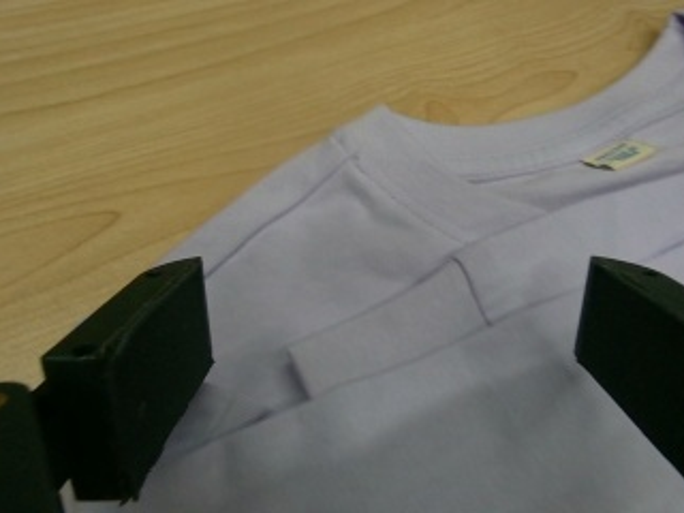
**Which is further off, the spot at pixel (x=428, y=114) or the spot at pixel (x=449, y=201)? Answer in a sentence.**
Between the spot at pixel (x=428, y=114) and the spot at pixel (x=449, y=201), the object deeper in the scene is the spot at pixel (x=428, y=114).

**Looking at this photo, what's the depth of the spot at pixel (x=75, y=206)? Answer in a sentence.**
The spot at pixel (x=75, y=206) has a depth from the camera of 13.3cm.

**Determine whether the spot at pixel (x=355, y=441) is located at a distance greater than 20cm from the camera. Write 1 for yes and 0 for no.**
0

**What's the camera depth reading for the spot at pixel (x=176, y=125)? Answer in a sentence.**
The estimated depth of the spot at pixel (x=176, y=125) from the camera is 14.9cm.

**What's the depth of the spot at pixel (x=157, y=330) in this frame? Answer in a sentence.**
The photo places the spot at pixel (x=157, y=330) at a depth of 7.4cm.

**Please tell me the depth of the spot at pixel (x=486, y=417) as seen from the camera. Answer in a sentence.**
Looking through the camera, the spot at pixel (x=486, y=417) is about 9.1cm away.

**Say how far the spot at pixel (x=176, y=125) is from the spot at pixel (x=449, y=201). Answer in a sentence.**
Between the spot at pixel (x=176, y=125) and the spot at pixel (x=449, y=201), the distance is 9.0cm.

